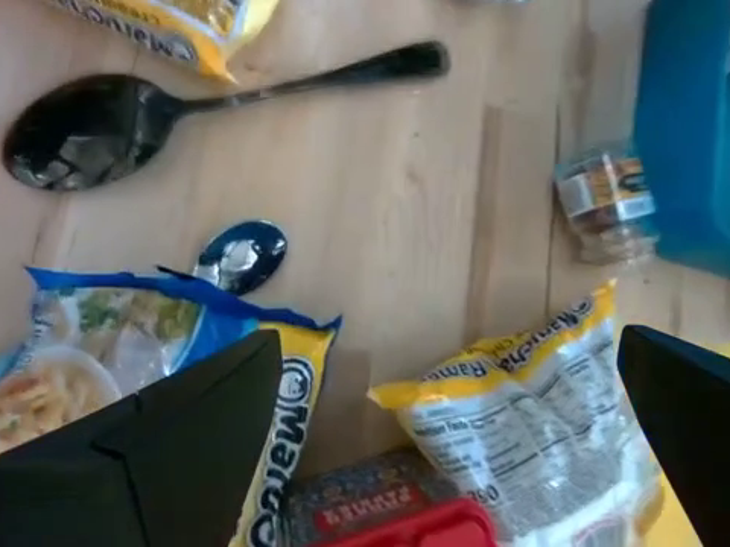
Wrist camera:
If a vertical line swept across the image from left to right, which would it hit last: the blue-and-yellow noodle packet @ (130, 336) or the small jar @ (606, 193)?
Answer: the small jar
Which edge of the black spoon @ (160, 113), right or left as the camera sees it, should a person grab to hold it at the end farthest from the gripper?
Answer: left
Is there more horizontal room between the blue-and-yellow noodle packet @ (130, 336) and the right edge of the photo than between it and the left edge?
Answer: yes
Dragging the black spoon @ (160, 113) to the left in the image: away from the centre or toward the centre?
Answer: away from the centre
